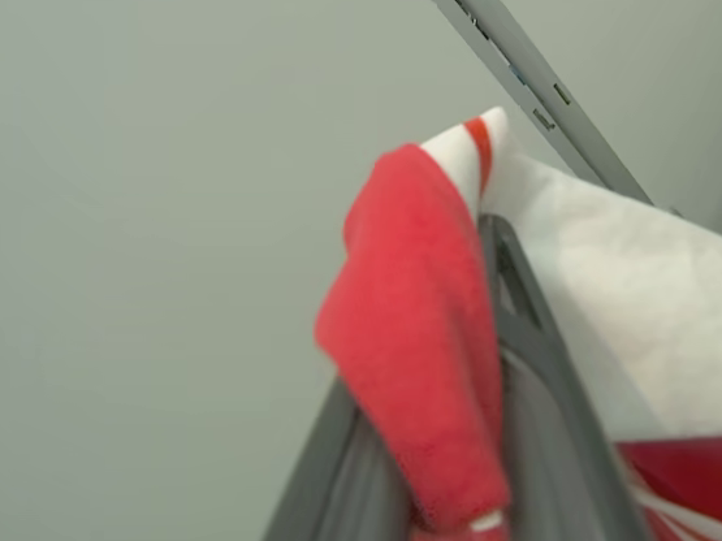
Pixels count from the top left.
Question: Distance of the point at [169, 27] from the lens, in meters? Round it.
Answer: It's 0.57 meters away.

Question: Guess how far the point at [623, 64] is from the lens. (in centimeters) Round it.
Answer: Somewhere near 84 centimeters.

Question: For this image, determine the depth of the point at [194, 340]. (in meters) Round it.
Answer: Its depth is about 0.58 meters.

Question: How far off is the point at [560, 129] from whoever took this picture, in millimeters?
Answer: Close to 792 millimeters.

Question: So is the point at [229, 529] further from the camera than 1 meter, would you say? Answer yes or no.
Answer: No

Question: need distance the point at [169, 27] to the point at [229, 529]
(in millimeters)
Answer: The distance is about 446 millimeters.

